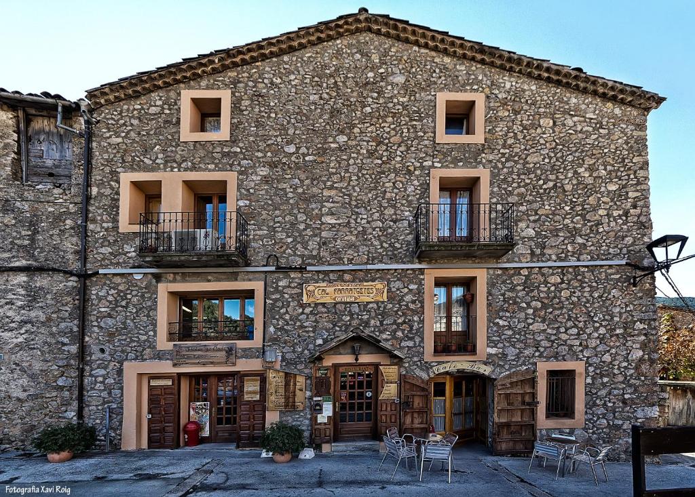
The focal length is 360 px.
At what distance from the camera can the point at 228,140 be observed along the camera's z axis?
9414 millimetres

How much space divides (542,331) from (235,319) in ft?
26.0

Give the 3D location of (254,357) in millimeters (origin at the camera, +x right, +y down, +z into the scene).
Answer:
(-2338, 2737, 9055)

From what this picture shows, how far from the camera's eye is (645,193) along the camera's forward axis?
9305 millimetres

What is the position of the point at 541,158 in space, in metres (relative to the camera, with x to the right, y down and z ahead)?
(5.07, -2.35, 9.42)

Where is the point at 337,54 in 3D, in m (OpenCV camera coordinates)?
(-0.26, -5.15, 9.59)

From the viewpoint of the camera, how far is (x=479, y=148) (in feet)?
31.0

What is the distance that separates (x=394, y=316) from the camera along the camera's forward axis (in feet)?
30.0

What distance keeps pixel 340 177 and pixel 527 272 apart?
5386 millimetres

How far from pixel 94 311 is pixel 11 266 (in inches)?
89.0

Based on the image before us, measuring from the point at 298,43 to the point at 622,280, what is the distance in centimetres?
1035

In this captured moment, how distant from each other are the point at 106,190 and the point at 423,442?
1006 cm

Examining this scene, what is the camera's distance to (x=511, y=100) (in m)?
9.56

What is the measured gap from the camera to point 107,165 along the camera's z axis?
9.32 meters

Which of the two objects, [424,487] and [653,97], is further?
[653,97]

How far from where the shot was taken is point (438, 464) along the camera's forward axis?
8180 mm

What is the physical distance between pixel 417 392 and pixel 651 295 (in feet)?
21.1

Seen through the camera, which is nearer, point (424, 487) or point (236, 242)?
point (424, 487)

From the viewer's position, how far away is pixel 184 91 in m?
9.45

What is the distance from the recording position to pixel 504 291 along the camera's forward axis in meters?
9.20
